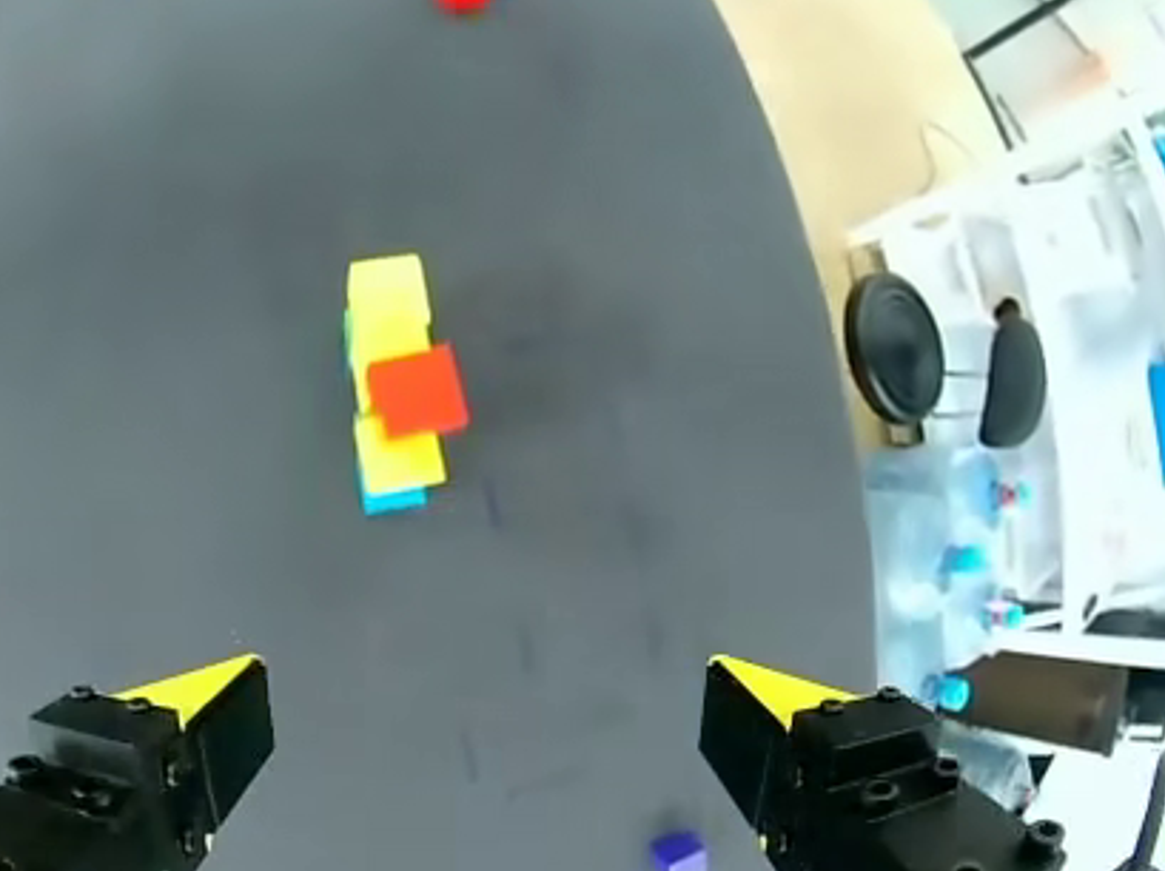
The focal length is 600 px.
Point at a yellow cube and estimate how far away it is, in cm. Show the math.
Location: (411, 462)
Endpoints: (361, 457), (439, 443)
Size in pixels = √((439 − 361)² + (457 − 443)²) = 79 px
Physical size ≈ 3.2 cm
Depth = focal length × physical size ÷ size in pixels = 600 × 3.2 ÷ 79 = 24.3 cm
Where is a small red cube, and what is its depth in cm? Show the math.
Location: (417, 397)
Endpoints: (371, 406), (459, 385)
Size in pixels = √((459 − 371)² + (406 − 385)²) = 90 px
Physical size ≈ 3.2 cm
Depth = focal length × physical size ÷ size in pixels = 600 × 3.2 ÷ 90 = 21.3 cm
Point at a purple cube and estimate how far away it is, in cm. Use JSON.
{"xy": [676, 852], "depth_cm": 33.4}
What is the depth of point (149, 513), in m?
0.283
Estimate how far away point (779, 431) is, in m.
0.393
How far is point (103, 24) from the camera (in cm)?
28.0
